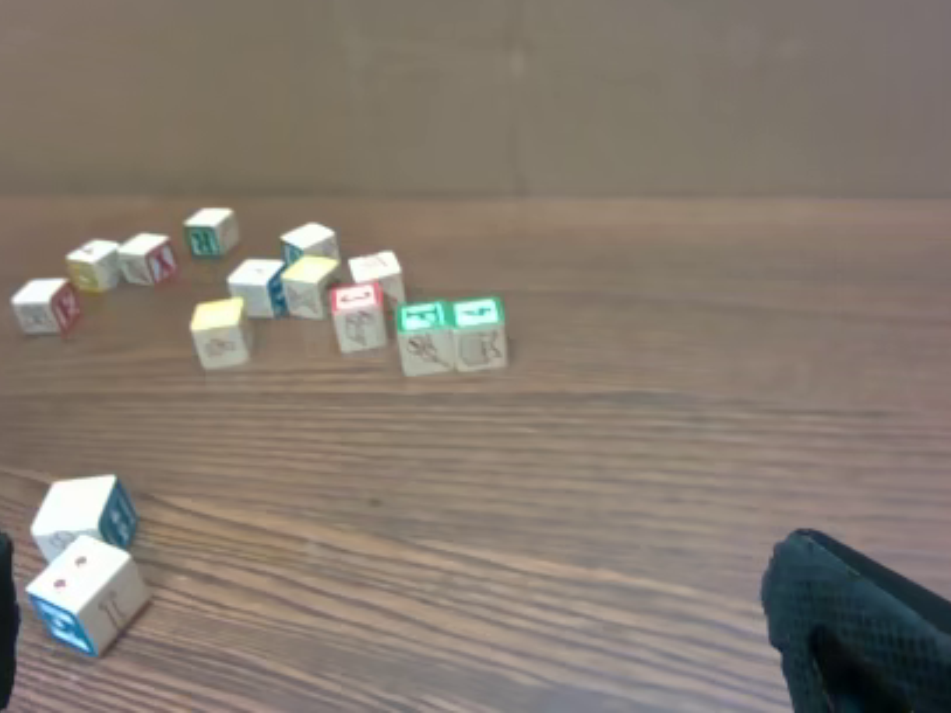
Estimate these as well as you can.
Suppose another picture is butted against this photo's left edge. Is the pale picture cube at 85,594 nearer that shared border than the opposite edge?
yes
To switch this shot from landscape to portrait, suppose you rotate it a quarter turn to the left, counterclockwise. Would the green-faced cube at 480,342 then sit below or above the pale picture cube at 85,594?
above
